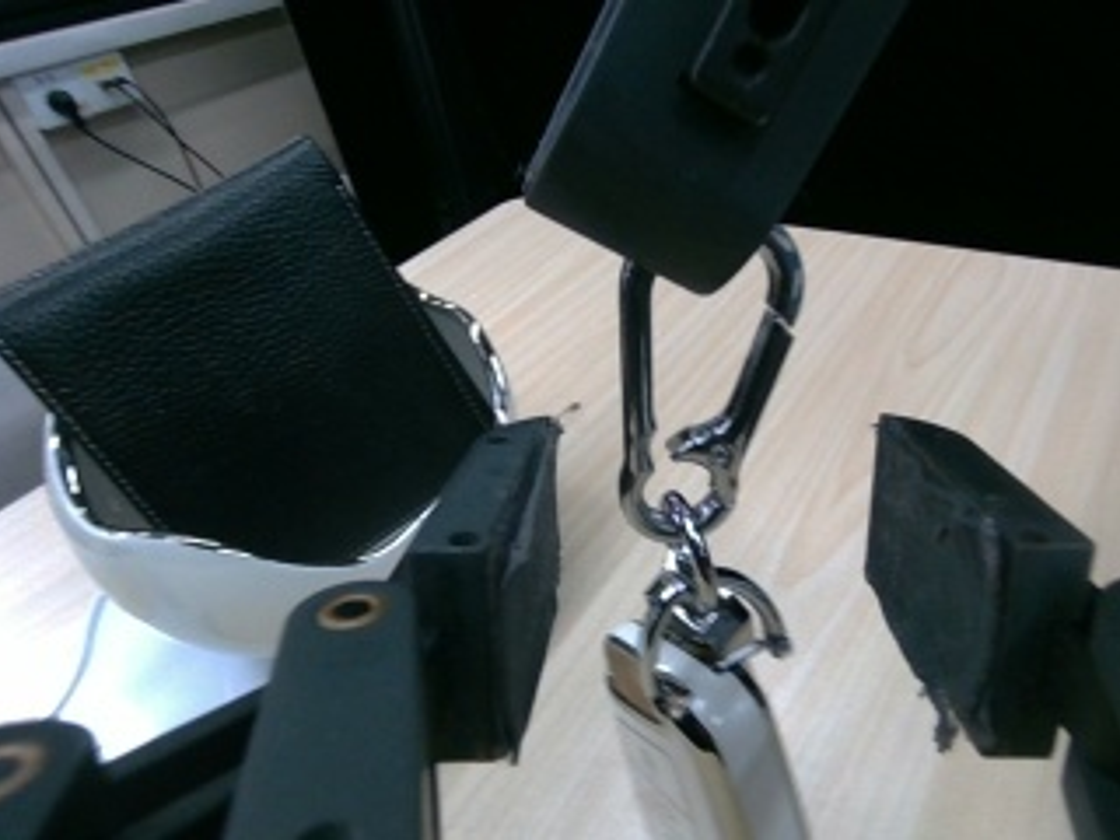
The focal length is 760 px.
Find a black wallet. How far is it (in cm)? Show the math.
Pixel: (232, 358)
Edge pixels: (106, 470), (397, 276)
Span in the image = √((397 − 106)² + (470 − 276)²) = 350 px
True span ≈ 9.4 cm
Distance from the camera = focal length × true span ÷ span in the image = 760 × 9.4 ÷ 350 = 20.4 cm
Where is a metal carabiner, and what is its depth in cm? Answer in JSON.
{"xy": [705, 446], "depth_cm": 9.9}
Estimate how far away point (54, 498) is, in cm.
20.0
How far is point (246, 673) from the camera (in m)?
0.243
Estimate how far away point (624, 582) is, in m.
0.273
